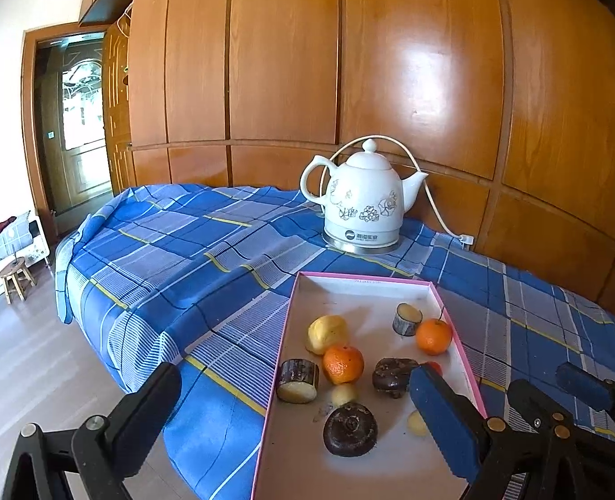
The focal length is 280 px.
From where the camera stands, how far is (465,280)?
0.416 m

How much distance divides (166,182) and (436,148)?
3.470 ft

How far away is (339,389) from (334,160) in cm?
57.1

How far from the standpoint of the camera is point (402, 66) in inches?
18.98

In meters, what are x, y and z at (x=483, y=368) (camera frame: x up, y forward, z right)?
(-0.130, 0.251, 0.210)

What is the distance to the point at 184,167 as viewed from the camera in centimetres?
97.7

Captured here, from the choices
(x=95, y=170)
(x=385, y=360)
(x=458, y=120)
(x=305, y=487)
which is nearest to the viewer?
(x=305, y=487)

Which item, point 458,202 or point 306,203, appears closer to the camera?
point 458,202

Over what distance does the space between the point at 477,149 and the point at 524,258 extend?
0.871 feet

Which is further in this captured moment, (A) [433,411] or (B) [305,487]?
(B) [305,487]

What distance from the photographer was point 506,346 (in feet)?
0.931

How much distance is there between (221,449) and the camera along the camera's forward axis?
0.587 ft

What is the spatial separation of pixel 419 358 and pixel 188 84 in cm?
105.3

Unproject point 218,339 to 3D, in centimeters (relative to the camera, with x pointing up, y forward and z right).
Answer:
(-9.9, 28.3, -9.9)

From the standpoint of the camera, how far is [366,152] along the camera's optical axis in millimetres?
465

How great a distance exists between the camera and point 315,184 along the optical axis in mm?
732

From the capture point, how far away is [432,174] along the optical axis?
0.553 m

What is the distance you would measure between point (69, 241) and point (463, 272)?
89.9 centimetres

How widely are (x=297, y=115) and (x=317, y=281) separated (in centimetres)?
50.6

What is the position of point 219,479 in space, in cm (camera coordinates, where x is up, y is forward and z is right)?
(-18.7, 15.8, -7.2)

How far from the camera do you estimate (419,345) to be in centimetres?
26.9

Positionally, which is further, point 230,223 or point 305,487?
point 230,223

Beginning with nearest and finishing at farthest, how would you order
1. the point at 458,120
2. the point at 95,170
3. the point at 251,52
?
the point at 458,120 → the point at 251,52 → the point at 95,170
